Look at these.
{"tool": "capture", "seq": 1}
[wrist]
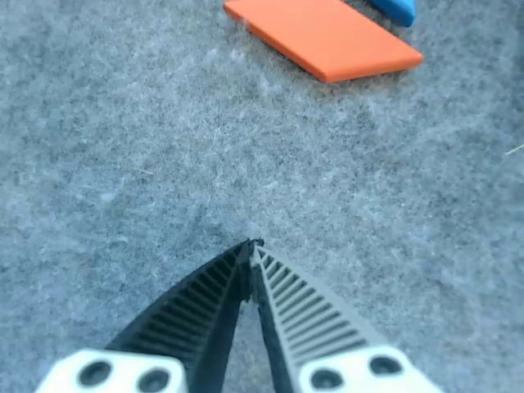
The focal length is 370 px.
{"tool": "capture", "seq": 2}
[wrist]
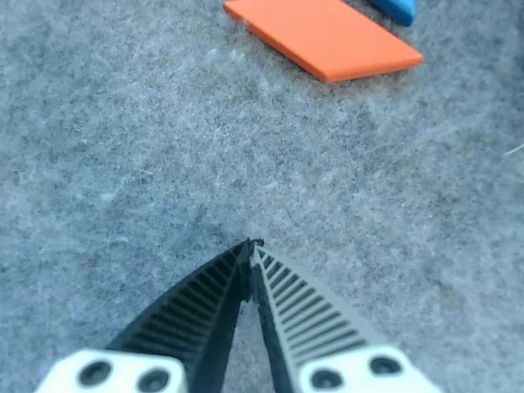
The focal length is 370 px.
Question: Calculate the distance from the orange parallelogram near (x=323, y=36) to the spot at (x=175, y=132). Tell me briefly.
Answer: Looks like 0.065 m.

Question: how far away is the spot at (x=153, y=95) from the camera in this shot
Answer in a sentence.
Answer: I'd estimate 0.147 m.

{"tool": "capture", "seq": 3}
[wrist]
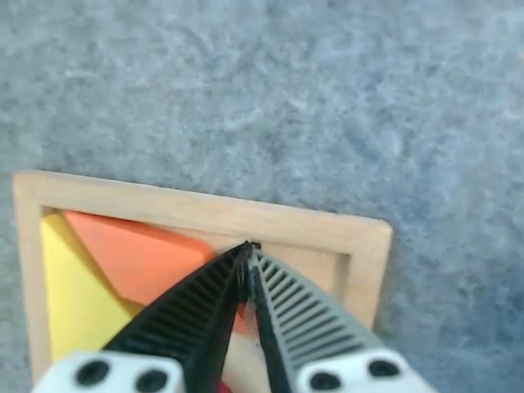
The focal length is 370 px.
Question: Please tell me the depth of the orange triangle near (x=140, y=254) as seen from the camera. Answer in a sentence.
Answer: It's 0.125 m away.

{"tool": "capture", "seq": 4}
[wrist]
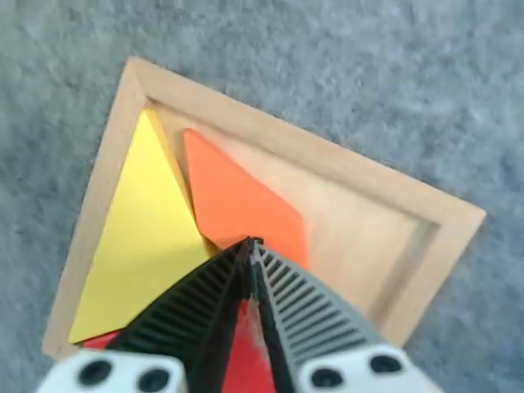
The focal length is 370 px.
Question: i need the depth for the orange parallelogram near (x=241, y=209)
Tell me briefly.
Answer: About 0.128 m.

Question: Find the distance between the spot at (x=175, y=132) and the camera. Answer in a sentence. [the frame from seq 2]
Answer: That's 0.144 m.

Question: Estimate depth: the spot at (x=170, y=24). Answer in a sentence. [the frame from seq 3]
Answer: It's roughly 0.109 m from the lens.

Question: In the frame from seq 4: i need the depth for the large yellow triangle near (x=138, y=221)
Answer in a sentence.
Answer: The large yellow triangle near (x=138, y=221) sits about 0.131 m away.

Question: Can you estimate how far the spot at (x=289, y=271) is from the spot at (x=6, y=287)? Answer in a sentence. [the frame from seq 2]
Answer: It comes to 0.117 m.

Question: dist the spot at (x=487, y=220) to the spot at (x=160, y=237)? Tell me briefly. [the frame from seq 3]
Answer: Best guess: 0.100 m.

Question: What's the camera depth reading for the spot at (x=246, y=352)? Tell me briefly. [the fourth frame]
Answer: Somewhere near 0.132 m.

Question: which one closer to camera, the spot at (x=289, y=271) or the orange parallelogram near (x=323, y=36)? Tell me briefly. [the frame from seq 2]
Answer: the spot at (x=289, y=271)

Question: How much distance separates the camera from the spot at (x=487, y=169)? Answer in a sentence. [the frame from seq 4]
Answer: The camera is 0.118 m from the spot at (x=487, y=169).

